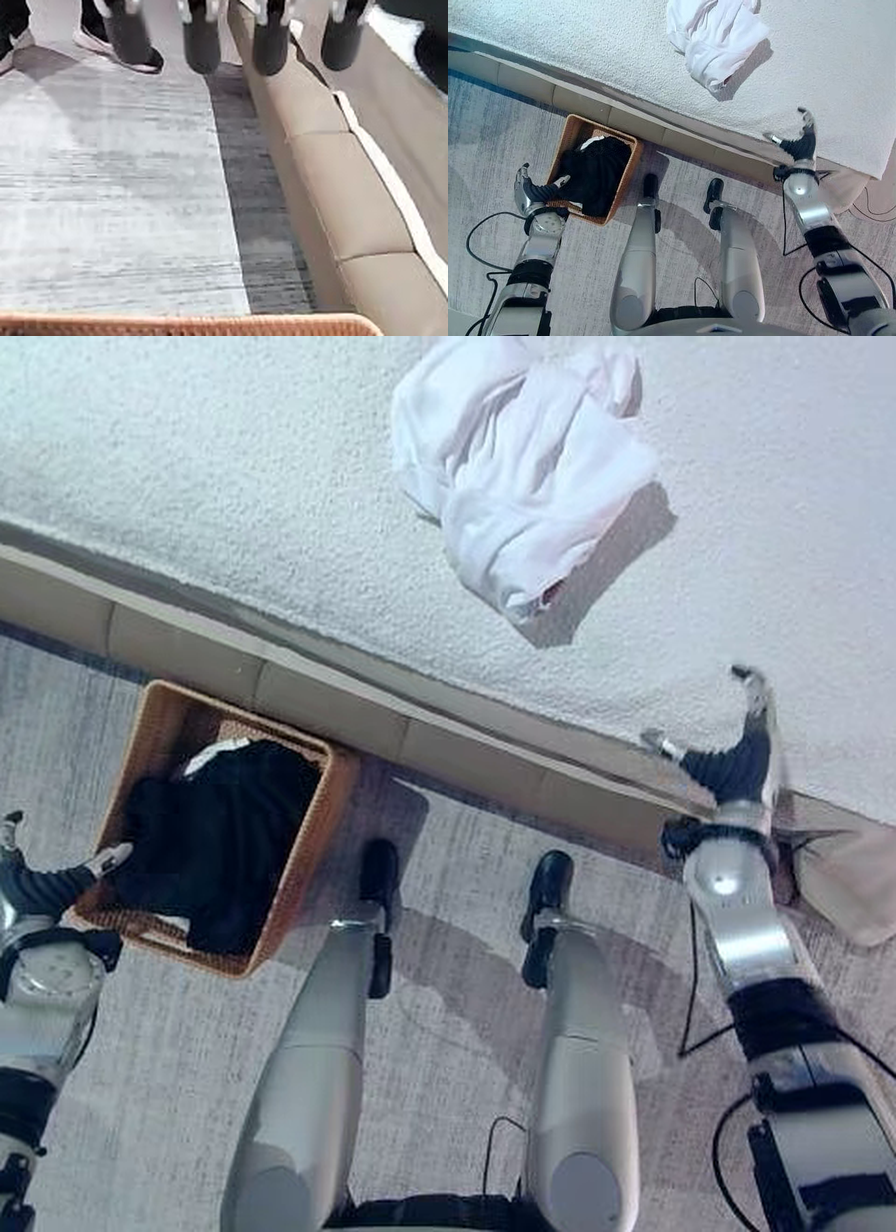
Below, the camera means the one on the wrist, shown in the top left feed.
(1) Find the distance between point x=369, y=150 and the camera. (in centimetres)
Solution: Around 67.7cm.
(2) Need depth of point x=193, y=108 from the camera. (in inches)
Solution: Around 47.0in.
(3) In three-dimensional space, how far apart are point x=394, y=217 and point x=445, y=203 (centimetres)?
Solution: Around 6.5cm.
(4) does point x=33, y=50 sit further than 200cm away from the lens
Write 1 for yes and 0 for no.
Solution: 0
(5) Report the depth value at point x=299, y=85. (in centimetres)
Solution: Around 86.0cm.
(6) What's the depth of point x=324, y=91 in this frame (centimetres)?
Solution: Around 83.3cm.
